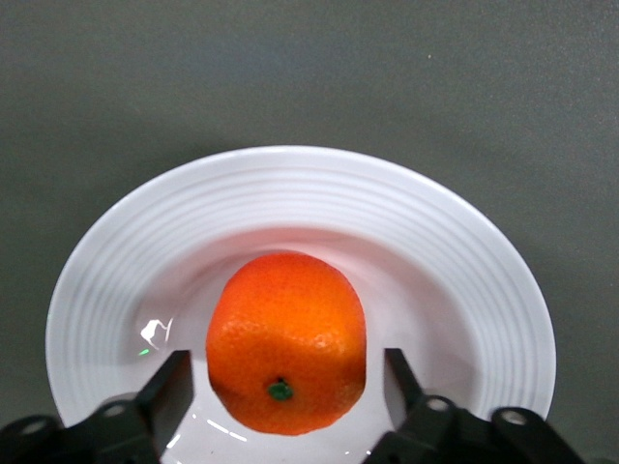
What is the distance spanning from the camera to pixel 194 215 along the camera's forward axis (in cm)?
14.3

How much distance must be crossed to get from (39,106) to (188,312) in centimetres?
11.0

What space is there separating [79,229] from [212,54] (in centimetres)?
10.3

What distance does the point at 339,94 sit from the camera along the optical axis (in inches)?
6.01

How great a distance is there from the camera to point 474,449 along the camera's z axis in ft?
0.33

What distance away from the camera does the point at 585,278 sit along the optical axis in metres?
0.18

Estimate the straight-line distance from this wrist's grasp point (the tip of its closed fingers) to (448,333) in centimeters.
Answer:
7.3

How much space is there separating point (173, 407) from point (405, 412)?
8.0 cm

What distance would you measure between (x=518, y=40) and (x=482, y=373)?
0.452 ft

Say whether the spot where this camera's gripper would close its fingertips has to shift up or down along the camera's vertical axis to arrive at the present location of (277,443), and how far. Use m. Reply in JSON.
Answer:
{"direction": "down", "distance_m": 0.056}

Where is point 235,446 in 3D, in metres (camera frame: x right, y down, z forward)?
(-0.044, 0.119, 0.211)

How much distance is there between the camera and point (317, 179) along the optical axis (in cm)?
13.6

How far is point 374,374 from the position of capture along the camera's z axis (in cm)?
19.4

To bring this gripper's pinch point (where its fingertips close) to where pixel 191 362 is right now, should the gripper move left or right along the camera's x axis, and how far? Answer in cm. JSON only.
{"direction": "left", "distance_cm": 3.9}

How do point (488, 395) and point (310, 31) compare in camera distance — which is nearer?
point (310, 31)

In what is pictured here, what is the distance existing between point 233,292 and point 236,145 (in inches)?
2.50

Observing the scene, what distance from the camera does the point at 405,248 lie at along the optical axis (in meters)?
0.15

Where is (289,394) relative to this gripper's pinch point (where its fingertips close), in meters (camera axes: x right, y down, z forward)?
(0.002, -0.007, -0.034)

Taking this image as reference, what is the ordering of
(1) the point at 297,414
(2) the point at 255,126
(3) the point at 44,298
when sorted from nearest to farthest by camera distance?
(1) the point at 297,414
(2) the point at 255,126
(3) the point at 44,298

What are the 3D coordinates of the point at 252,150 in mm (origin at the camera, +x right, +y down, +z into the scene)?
(-21, -30, 131)

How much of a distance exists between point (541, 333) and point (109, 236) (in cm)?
17.3

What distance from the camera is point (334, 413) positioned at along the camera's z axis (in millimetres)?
137

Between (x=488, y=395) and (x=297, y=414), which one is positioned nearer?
(x=297, y=414)

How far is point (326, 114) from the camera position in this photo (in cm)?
15.5

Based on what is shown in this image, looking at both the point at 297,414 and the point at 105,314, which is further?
the point at 105,314

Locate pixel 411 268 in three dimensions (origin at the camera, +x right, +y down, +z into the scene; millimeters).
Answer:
(41, 13, 154)

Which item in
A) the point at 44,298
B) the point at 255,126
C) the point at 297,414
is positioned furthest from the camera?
the point at 44,298
